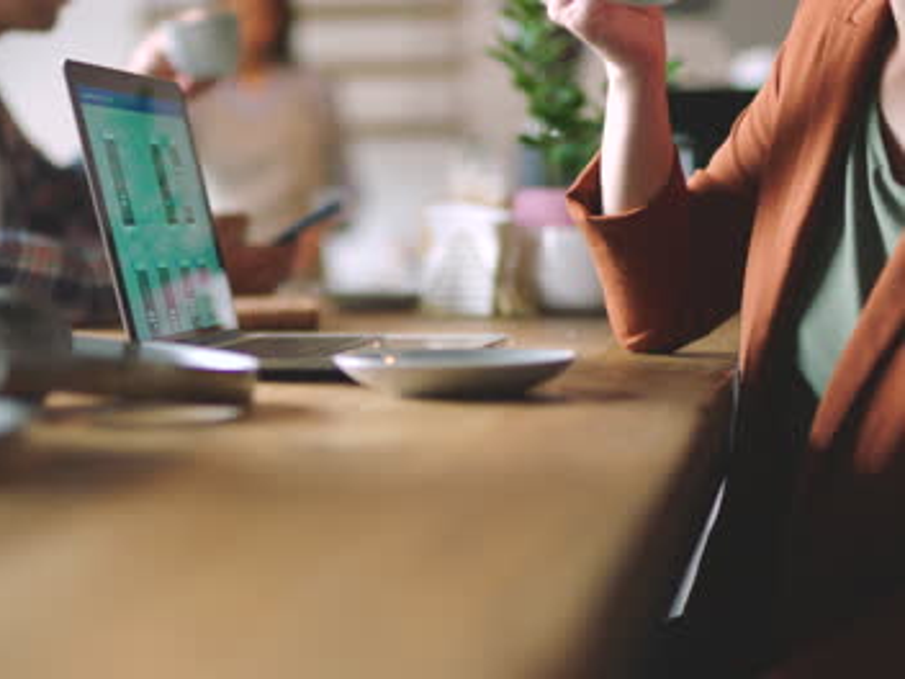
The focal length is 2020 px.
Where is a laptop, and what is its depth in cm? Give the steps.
Location: (183, 232)
Edges: (65, 63), (322, 376)
Apparent span = sqrt((322 - 65)^2 + (376 - 63)^2) = 405 px
True span: about 27.1 cm
Distance = focal length * true span / apparent span = 2020 * 27.1 / 405 = 135.2 cm
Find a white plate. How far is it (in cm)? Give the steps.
Location: (453, 371)
Edges: (345, 371), (574, 358)
Apparent span = sqrt((574 - 345)^2 + (371 - 358)^2) = 229 px
True span: about 12.5 cm
Distance = focal length * true span / apparent span = 2020 * 12.5 / 229 = 110.3 cm
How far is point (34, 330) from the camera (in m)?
1.031
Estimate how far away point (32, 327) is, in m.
1.030
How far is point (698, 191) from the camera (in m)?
1.396
